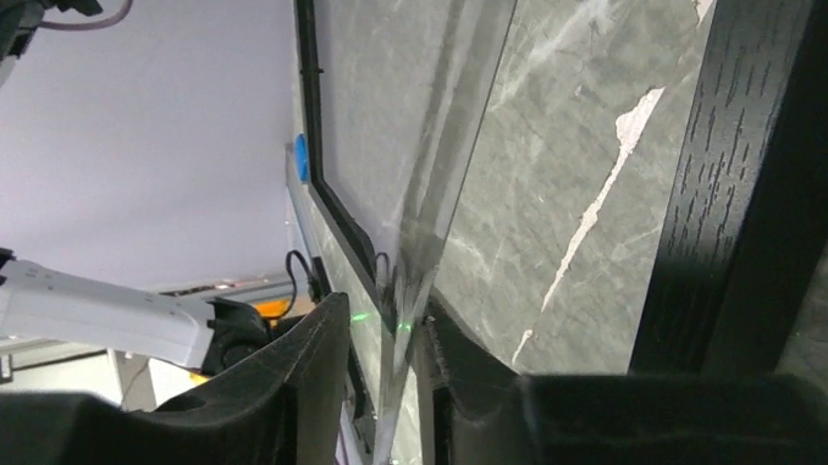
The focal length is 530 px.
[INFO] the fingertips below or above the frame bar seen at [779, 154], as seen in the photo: below
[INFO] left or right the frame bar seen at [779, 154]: right
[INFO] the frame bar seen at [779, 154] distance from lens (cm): 9.2
